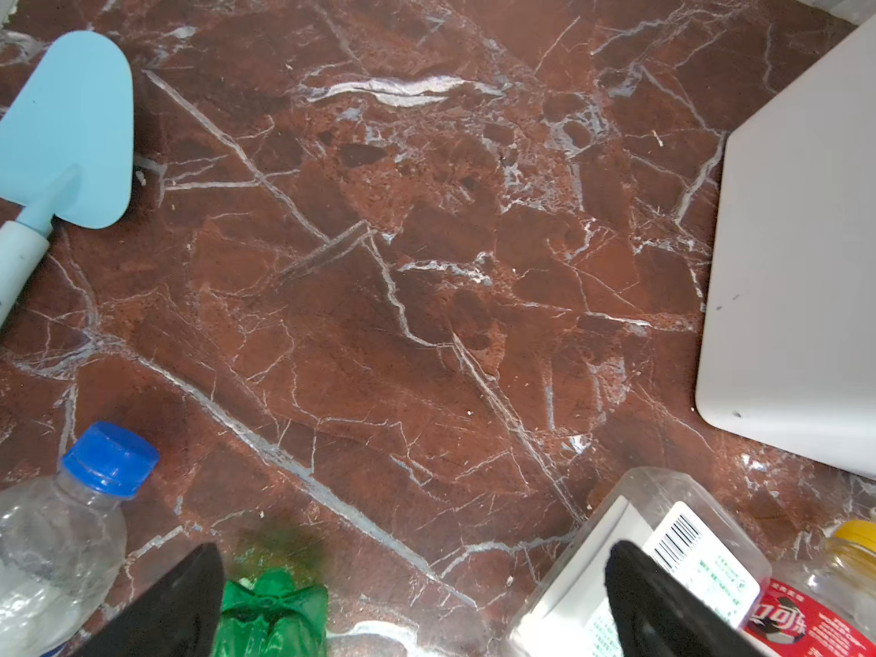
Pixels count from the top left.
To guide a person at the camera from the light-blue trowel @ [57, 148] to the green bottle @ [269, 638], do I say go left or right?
right
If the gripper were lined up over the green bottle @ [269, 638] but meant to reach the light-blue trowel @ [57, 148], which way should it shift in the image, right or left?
left
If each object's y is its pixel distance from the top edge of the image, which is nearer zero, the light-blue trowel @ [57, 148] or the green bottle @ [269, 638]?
the light-blue trowel
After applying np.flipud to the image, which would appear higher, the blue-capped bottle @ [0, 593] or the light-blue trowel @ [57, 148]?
the blue-capped bottle
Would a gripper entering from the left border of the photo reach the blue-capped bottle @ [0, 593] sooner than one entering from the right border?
yes
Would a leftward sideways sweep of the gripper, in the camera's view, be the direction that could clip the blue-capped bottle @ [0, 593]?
yes
